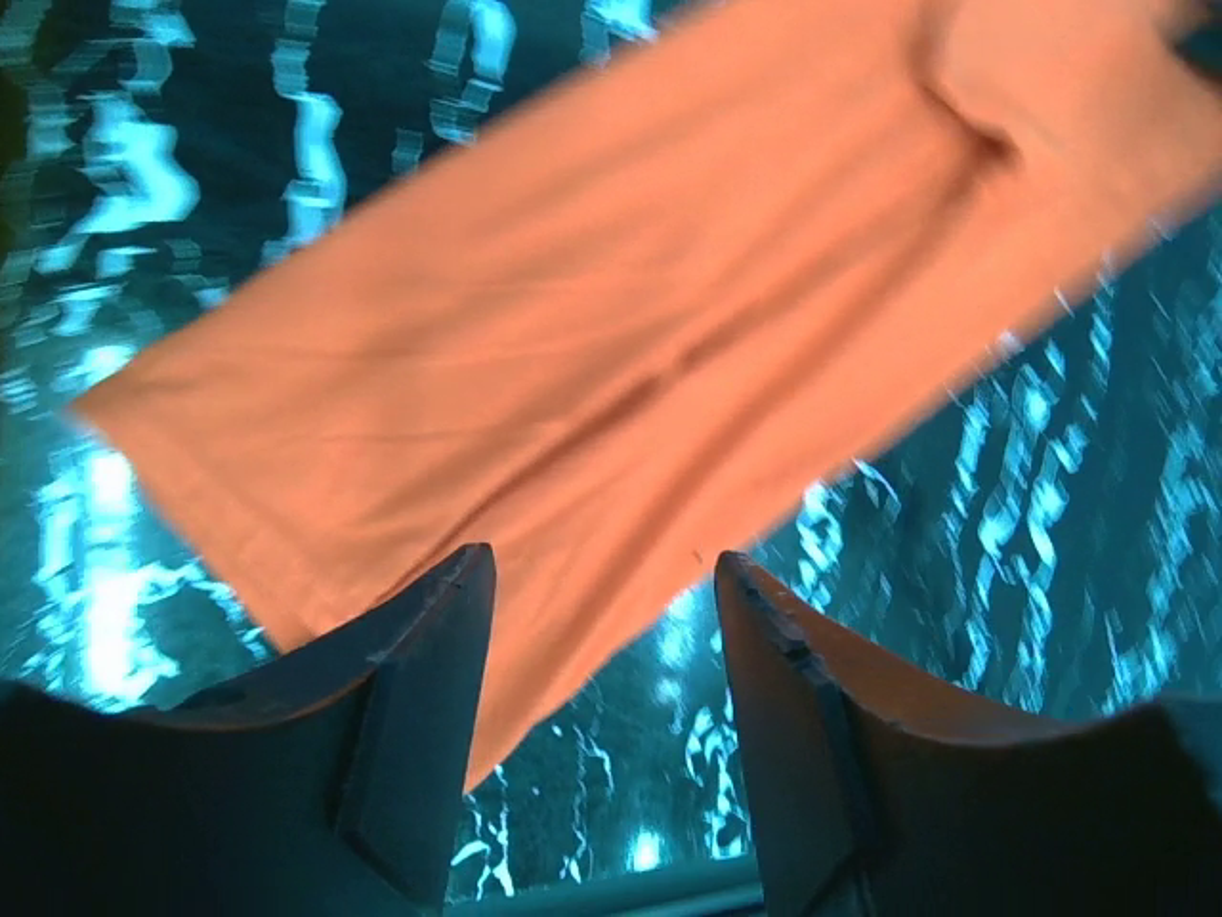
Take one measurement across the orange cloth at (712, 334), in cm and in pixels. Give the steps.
Physical size ≈ 21.4 cm
Endpoints: (528, 103), (824, 475)
Size in pixels = √((824 - 528)² + (475 - 103)²) = 475 px
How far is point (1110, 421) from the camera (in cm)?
45.1
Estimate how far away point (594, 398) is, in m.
0.31
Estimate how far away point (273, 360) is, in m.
0.26
